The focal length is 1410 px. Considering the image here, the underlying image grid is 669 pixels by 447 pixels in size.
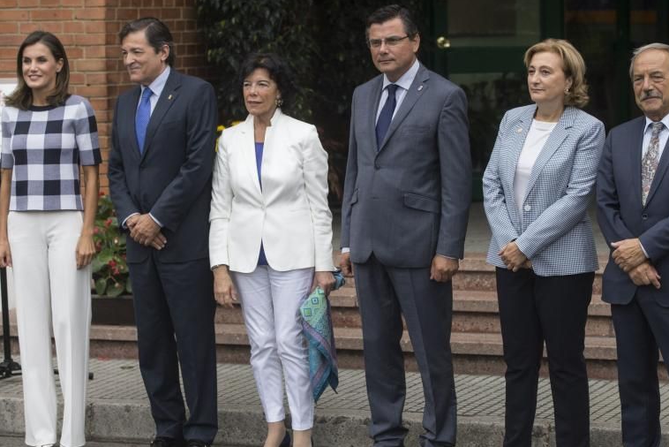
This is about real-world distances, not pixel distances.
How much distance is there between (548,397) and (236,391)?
5.68 ft

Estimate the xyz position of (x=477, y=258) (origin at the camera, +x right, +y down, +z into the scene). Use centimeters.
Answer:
(91, 22, 897)

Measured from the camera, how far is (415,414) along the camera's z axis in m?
7.14

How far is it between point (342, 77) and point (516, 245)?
18.4ft

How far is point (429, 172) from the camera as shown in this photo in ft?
21.0

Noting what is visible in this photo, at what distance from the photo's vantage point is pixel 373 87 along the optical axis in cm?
661

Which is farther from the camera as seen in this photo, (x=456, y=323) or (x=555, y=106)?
(x=456, y=323)

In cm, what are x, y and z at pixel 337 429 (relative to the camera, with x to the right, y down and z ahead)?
(2, 104, 714)

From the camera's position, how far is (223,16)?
10262 mm

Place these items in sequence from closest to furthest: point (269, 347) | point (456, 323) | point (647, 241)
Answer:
point (647, 241) < point (269, 347) < point (456, 323)

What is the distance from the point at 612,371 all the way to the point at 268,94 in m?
2.57

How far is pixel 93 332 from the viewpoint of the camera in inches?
350

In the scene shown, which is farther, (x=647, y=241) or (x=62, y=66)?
(x=62, y=66)

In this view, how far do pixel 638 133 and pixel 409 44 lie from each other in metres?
1.13

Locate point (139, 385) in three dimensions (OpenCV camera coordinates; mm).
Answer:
(-1102, 917, 8028)

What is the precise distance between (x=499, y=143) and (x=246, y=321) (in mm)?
1557

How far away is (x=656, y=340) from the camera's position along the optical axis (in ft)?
19.7

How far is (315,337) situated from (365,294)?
12.9 inches

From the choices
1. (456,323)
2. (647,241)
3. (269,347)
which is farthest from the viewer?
(456,323)

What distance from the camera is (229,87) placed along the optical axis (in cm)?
1030

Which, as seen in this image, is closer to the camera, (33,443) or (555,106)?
(555,106)

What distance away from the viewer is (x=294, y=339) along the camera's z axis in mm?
6782

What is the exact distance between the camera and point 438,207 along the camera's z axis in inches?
253
